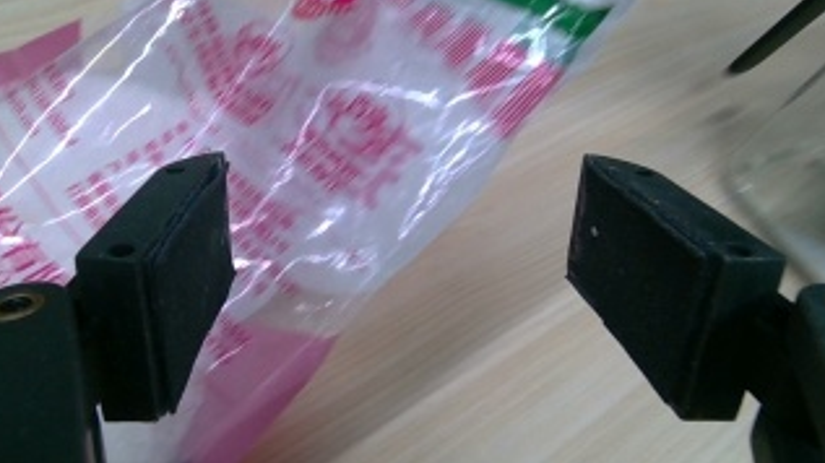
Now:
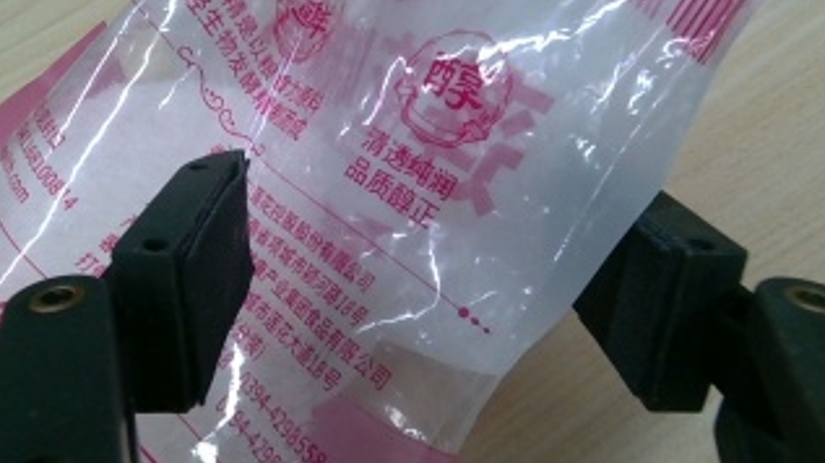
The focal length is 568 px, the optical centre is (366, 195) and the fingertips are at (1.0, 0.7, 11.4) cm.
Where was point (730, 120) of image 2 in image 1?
[509, 184]
